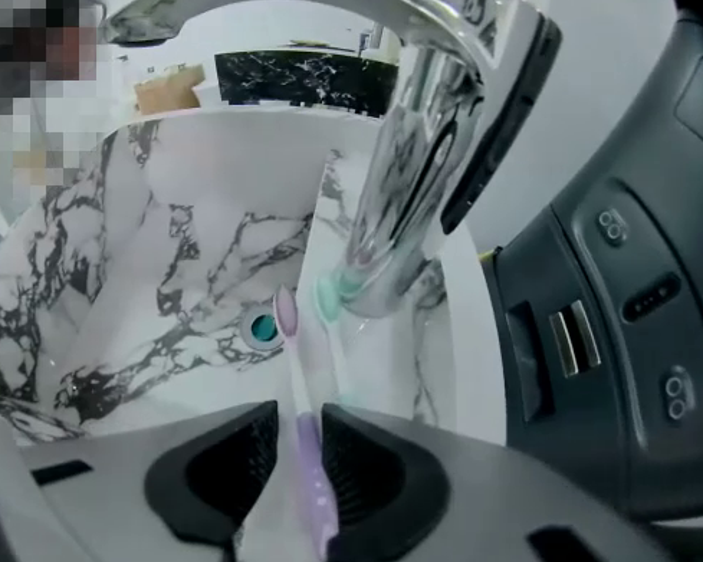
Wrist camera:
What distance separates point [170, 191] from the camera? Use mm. Approximately 285 millimetres.
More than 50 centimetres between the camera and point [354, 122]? No.
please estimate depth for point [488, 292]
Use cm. Approximately 12.8 centimetres.
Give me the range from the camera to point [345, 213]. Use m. Approximately 0.191 metres.
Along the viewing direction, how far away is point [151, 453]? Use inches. Approximately 1.4 inches.
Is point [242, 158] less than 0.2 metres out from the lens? No.
